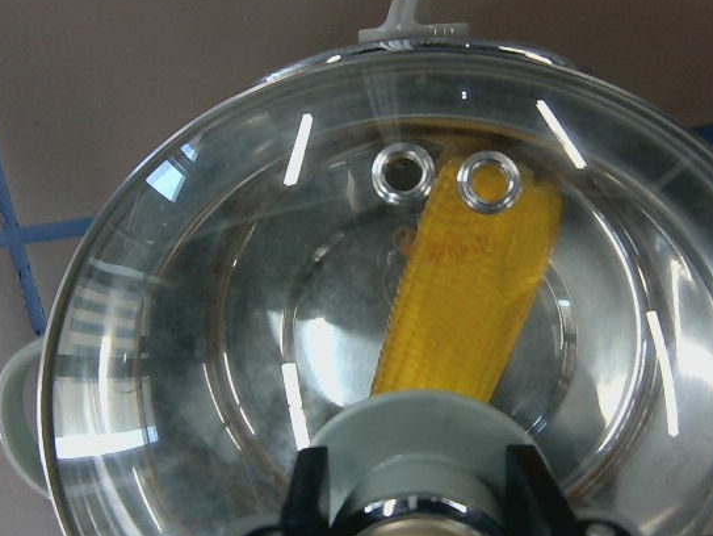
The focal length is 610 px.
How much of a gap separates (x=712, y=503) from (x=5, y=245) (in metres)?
0.363

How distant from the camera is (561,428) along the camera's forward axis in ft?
0.901

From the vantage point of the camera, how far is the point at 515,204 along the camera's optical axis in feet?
0.728

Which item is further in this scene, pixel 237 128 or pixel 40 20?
pixel 40 20

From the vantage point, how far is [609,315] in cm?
25.2

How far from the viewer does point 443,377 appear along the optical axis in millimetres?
242

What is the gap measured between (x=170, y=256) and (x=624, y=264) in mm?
173

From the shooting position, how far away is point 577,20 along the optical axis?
27.3 cm

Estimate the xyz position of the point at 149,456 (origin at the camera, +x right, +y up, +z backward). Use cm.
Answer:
(-7.8, -7.1, -23.4)

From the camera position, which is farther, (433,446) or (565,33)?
(565,33)

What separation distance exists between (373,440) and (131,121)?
9.12 inches

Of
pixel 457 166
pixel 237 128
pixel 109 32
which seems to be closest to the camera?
pixel 237 128

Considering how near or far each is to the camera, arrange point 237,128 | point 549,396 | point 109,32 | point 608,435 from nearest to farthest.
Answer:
point 237,128 → point 608,435 → point 549,396 → point 109,32

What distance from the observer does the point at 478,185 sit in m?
0.222

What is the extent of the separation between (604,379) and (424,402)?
0.128 metres

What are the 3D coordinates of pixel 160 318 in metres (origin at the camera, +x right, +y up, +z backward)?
(-0.074, -0.019, -0.232)

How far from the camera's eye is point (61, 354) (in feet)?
0.657

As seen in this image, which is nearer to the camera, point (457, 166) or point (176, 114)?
point (457, 166)

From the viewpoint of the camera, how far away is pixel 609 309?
25.1cm

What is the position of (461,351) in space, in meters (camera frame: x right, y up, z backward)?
(0.041, -0.033, -0.239)

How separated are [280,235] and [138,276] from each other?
0.208 ft

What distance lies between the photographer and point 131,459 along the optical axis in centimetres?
22.8

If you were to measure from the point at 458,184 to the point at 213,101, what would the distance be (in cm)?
15.0
